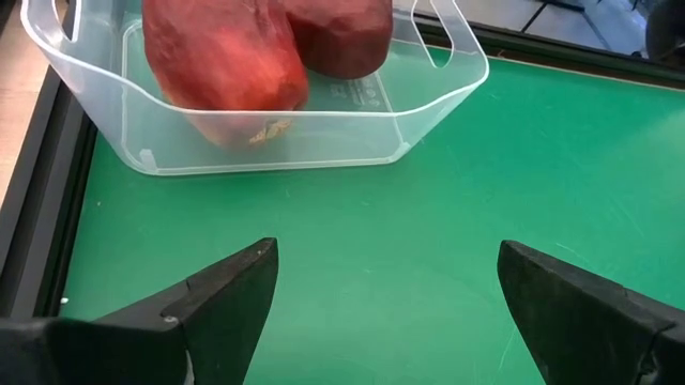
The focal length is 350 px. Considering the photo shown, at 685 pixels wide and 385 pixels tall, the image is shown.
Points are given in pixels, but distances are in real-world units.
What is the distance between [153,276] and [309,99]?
0.148 metres

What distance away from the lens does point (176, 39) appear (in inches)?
5.99

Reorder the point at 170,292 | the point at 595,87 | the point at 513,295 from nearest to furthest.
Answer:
the point at 170,292 < the point at 513,295 < the point at 595,87

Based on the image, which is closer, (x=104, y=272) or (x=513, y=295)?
(x=513, y=295)

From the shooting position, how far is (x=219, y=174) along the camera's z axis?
0.644ft

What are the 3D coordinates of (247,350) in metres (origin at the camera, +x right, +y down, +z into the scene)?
(-0.025, 0.040, 0.089)

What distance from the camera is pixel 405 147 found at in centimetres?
22.4

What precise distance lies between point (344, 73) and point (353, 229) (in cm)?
10.7

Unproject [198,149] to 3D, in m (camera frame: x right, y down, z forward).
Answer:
(-0.072, -0.023, 0.170)

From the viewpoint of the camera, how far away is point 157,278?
162 millimetres

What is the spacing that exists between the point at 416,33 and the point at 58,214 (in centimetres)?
23.0

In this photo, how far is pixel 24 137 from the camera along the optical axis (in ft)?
0.570

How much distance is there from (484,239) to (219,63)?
19.2 cm

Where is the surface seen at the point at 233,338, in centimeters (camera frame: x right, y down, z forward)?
(-2.6, 3.4, 8.2)

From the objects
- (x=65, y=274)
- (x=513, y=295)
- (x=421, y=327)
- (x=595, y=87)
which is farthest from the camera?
(x=595, y=87)

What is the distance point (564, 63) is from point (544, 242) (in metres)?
0.239

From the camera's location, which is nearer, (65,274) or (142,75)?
(65,274)

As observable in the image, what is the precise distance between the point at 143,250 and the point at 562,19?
3.731 m

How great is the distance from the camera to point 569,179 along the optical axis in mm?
295

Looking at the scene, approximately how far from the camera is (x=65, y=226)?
156 millimetres

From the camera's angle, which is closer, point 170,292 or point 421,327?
point 170,292

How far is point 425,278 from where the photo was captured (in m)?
0.207

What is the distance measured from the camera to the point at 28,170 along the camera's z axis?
156 mm
